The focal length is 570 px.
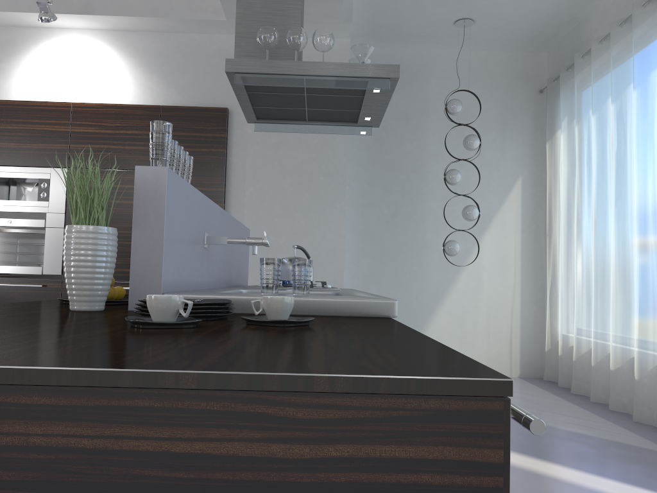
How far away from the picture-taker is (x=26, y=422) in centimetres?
65

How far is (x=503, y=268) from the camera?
606cm

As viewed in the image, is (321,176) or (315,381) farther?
(321,176)

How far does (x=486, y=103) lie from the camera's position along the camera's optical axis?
6.16 meters

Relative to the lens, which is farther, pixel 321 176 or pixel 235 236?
pixel 321 176

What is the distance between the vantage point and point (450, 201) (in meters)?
6.09

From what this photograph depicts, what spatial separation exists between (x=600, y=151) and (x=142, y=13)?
13.5 ft

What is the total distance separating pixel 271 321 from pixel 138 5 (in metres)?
4.57

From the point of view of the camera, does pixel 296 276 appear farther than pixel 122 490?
Yes

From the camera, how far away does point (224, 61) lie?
525 cm

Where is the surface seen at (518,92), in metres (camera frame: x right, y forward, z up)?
(2.06, 6.17, 1.67)

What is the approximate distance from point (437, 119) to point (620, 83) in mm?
1983

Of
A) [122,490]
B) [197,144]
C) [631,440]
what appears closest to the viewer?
[122,490]

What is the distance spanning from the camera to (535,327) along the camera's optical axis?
603cm

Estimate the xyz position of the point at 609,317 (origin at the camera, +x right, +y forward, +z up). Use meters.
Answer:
(2.30, 4.65, -0.58)

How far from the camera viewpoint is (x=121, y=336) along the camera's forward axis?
1.00 m

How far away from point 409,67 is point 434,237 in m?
1.86

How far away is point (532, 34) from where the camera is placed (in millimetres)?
5762

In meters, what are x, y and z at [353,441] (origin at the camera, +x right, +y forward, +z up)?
(0.03, 0.66, -0.23)

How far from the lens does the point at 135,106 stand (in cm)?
514

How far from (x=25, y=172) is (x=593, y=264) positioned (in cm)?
503

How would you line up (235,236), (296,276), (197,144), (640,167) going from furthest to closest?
(197,144) > (640,167) > (235,236) > (296,276)

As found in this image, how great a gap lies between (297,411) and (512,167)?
19.4 feet
